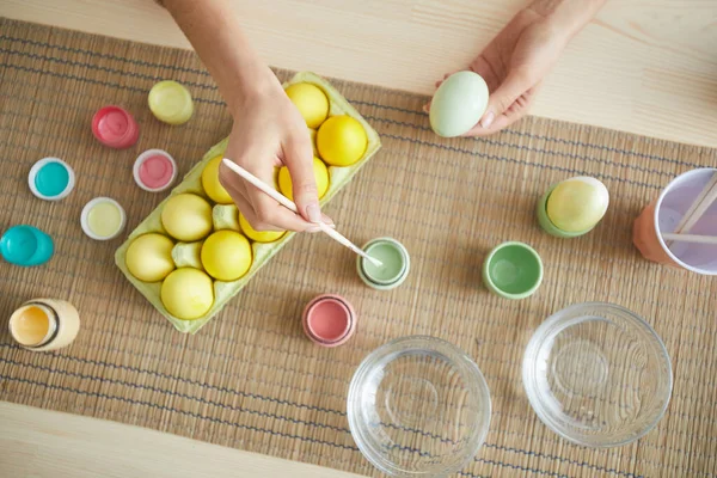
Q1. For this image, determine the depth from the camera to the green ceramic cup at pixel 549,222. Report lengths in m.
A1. 0.652 m

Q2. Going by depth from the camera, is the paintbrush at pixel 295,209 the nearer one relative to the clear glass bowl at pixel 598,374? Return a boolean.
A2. true

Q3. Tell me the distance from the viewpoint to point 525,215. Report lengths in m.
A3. 0.676 m

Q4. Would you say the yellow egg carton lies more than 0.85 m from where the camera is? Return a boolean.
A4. false

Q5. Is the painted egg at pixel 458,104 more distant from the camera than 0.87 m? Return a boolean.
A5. false

